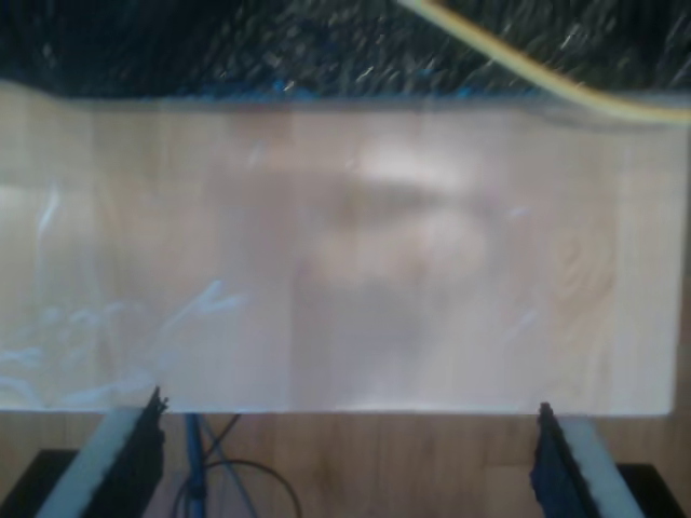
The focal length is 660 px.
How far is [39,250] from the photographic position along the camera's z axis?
44.2cm

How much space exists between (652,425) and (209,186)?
1.111 metres

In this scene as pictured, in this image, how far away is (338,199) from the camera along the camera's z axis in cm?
43.2

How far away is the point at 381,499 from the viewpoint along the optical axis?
1.277 metres

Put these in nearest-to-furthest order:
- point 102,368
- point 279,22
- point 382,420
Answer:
point 279,22 < point 102,368 < point 382,420

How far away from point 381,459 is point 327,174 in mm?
952

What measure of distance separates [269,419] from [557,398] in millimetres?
891

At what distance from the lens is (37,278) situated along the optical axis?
17.53 inches

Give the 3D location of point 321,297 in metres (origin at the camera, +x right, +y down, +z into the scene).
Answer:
(-0.022, 0.028, 0.448)

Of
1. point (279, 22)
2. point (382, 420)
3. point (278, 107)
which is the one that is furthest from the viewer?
point (382, 420)

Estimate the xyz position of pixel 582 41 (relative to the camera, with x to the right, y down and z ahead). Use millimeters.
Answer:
(123, -116, 356)

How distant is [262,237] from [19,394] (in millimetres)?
199

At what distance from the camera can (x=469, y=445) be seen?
126.2cm

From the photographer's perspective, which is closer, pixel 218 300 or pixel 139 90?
pixel 139 90

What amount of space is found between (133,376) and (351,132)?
226 millimetres

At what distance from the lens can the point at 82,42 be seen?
365mm

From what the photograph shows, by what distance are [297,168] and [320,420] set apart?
2.994 feet

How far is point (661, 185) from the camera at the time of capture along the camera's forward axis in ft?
1.391

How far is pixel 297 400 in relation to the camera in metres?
0.461

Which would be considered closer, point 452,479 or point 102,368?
point 102,368

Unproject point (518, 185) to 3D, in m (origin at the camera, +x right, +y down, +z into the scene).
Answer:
(0.107, -0.046, 0.427)

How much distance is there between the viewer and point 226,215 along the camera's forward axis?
1.432 feet

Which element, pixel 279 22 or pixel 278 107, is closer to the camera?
pixel 279 22
